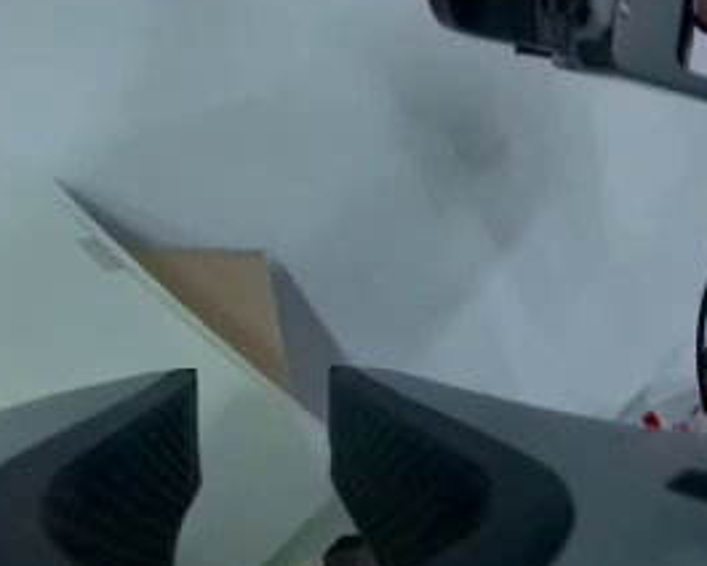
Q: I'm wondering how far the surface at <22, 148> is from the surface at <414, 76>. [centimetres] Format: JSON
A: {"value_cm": 33.3}
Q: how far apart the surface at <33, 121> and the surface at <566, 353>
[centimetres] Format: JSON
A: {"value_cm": 70.6}
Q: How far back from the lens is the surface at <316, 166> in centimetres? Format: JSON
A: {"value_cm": 32.5}
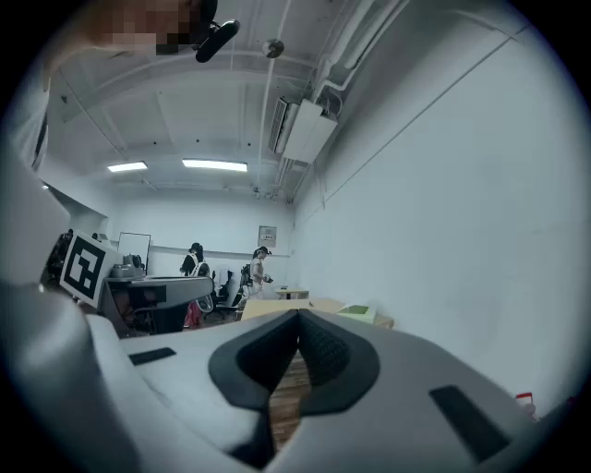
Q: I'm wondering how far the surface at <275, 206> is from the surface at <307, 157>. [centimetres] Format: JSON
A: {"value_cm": 204.9}
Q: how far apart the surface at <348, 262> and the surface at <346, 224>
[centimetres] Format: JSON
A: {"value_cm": 46.2}
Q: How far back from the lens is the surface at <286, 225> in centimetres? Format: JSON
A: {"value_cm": 400.9}
